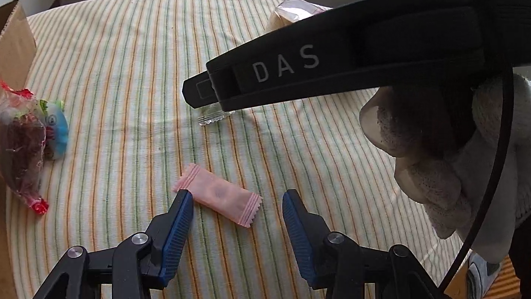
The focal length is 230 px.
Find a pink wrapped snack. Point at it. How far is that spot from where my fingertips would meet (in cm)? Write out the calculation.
Where the fingertips would meet: pixel (237, 194), depth ≈ 13.1 cm
Pink wrapped snack: pixel (218, 194), depth ≈ 11.6 cm
Forward = object depth − fingertip depth = 11.6 − 13.1 = -1.5 cm
Right of the fingertips ≈ -1.0 cm
Down from the fingertips ≈ -0.4 cm
Straight-line distance = √(forward² + right² + down²) = √((-1.5)² + (-1.0)² + (-0.4)²) = 1.8 cm
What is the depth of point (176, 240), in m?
0.083
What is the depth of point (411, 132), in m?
0.064
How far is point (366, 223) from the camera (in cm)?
12.8
